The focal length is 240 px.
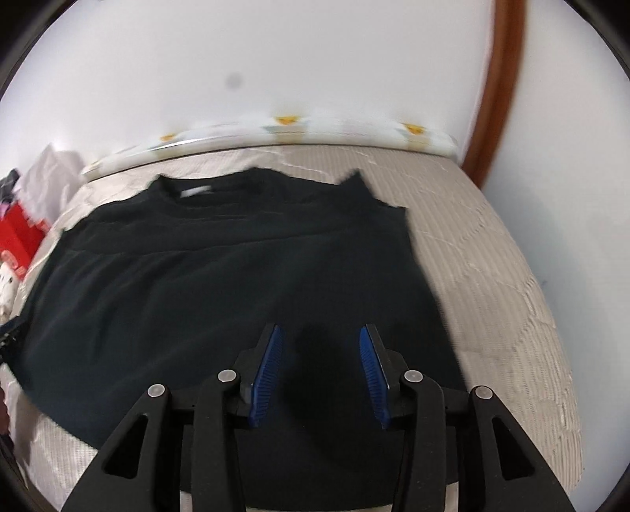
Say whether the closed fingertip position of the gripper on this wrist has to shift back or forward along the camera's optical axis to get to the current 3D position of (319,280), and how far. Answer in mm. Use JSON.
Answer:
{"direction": "forward", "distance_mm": 79}

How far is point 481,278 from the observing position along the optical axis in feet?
0.791

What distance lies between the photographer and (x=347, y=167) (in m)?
0.383

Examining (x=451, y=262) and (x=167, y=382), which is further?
(x=451, y=262)

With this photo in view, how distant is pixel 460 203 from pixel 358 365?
0.314 meters

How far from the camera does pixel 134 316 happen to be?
0.174m

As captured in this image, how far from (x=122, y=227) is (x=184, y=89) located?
312mm

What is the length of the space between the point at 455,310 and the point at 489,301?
0.052 m

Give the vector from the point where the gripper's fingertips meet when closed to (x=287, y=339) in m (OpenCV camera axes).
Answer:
(-0.025, 0.018, 0.043)

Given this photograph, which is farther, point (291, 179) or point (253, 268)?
point (291, 179)

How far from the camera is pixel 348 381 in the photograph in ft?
0.504

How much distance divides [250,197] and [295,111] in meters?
0.248

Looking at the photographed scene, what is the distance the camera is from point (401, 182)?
363 mm

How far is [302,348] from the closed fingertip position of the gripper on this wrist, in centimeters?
4.7

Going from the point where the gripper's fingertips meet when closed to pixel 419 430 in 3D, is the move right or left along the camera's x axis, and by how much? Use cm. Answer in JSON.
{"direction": "right", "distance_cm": 2.5}

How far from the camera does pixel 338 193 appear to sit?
0.982 ft

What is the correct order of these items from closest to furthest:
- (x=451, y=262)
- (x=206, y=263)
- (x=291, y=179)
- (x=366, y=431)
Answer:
1. (x=366, y=431)
2. (x=206, y=263)
3. (x=451, y=262)
4. (x=291, y=179)

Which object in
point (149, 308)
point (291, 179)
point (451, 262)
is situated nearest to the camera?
point (149, 308)

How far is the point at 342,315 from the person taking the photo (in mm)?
188

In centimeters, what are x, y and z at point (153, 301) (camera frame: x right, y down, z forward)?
(-15.0, 3.4, 18.4)

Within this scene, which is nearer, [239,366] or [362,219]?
[239,366]

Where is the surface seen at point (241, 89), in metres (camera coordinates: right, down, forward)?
(-0.150, -0.340, 0.371)

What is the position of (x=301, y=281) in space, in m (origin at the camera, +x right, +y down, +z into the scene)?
(-0.015, 0.014, 0.206)

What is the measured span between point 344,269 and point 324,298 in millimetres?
35

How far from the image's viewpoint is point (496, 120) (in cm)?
36.5

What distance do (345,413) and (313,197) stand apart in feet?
0.783

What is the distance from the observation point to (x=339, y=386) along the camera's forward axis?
0.151 meters
